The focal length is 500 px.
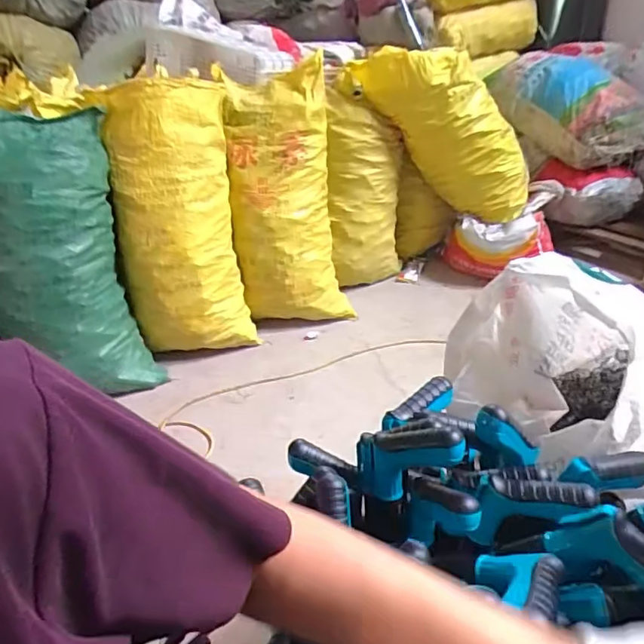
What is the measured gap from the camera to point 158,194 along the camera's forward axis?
1493 millimetres

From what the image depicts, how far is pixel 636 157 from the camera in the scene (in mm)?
1969

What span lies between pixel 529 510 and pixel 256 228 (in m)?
1.30

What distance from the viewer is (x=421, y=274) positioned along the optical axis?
2.05 metres

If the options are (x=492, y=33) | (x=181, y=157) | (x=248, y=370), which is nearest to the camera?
(x=181, y=157)

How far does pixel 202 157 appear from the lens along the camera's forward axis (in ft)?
4.99

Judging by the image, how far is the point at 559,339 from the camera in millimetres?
789

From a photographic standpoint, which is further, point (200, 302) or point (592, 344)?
point (200, 302)

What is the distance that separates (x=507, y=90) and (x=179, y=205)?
4.935ft

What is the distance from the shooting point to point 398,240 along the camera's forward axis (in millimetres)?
2181

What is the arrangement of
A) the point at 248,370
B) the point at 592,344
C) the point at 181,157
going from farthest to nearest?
1. the point at 248,370
2. the point at 181,157
3. the point at 592,344

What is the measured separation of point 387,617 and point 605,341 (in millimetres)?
728

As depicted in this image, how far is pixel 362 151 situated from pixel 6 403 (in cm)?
177.5

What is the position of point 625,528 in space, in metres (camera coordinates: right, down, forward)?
(0.259, 0.176, 0.430)

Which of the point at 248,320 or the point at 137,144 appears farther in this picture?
the point at 248,320

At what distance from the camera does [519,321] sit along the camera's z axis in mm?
852

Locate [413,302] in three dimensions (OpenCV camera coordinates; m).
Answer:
(0.364, -0.079, 1.996)

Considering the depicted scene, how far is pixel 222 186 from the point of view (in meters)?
1.57

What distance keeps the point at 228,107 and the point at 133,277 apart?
25.00 inches

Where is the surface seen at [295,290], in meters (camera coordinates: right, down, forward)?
(-0.092, -0.108, 1.733)

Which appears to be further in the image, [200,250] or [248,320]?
[248,320]

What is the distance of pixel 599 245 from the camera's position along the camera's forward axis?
2.12 metres

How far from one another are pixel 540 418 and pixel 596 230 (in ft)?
5.43
